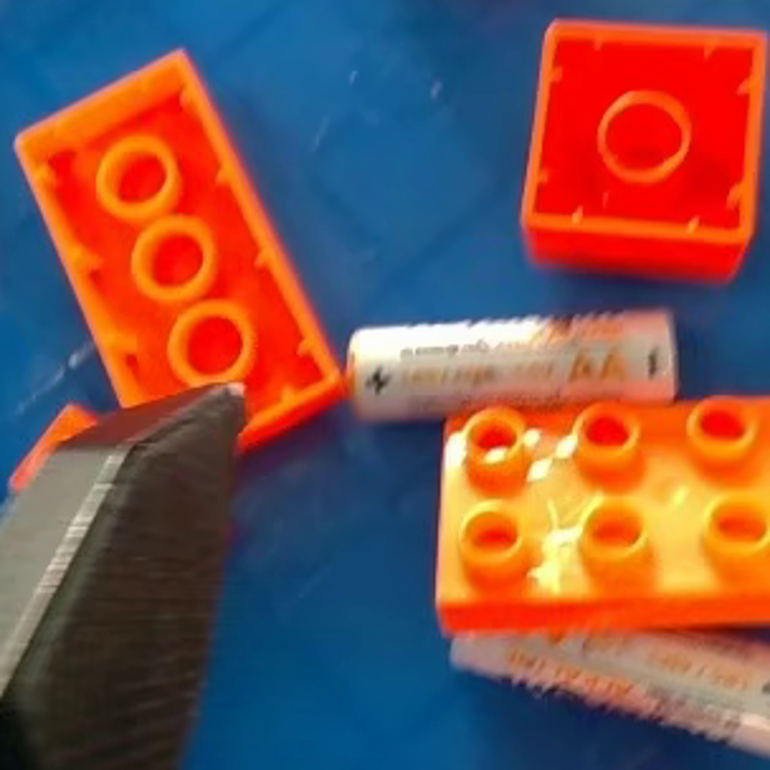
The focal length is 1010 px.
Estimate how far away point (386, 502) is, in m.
0.148
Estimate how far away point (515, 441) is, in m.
0.133
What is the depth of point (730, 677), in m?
0.128
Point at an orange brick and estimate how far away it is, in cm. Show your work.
Pixel: (687, 510)
Opposite edges: (678, 404), (689, 629)
Size in the image = sqrt((689 - 678)^2 + (629 - 404)^2) = 225 px
Physical size ≈ 2.9 cm
Depth = focal length * physical size / size in the image = 1010 * 2.9 / 225 = 13.0 cm
